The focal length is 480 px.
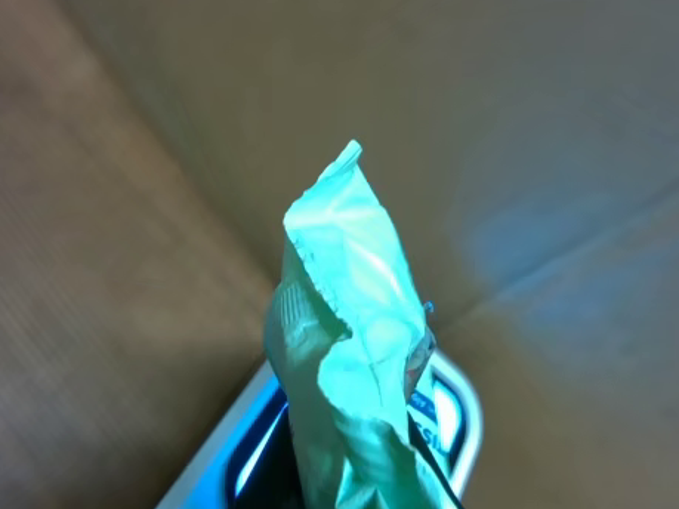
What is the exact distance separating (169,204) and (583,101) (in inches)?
8.39

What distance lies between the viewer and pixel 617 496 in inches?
8.06

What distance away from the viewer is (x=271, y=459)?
0.071 m

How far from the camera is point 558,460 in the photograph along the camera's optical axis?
8.55 inches

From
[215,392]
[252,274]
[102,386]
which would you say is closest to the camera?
[102,386]

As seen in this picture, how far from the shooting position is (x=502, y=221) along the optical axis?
192 mm

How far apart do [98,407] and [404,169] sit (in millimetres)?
164

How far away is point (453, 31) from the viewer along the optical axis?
0.178m

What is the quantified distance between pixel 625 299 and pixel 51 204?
257 millimetres

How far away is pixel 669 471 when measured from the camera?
186mm

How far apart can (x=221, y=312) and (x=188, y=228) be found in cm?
5.3

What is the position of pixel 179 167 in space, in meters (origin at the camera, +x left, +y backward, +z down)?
(0.095, -0.291, -0.052)

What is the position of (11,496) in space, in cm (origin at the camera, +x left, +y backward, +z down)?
(11.5, -17.3, 8.5)

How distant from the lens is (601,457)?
0.667ft

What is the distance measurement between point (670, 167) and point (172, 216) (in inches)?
9.18

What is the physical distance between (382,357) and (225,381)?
177 mm

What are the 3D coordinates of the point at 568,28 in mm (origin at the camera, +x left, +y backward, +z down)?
(-76, -154, -75)

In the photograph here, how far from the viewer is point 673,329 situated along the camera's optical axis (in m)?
0.166

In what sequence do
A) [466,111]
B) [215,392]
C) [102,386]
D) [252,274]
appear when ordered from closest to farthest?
1. [466,111]
2. [102,386]
3. [215,392]
4. [252,274]

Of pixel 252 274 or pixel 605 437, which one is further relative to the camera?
pixel 252 274

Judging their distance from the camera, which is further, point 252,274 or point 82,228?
point 252,274

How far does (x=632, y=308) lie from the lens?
0.173m

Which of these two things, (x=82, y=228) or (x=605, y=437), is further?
(x=82, y=228)
